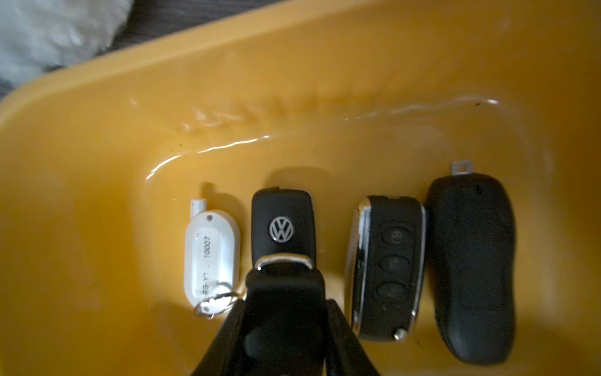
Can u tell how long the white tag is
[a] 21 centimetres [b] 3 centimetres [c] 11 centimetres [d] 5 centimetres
d
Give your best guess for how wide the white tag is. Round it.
3 centimetres
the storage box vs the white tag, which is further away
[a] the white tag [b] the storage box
a
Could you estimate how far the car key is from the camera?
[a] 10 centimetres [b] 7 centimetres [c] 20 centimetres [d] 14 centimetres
a
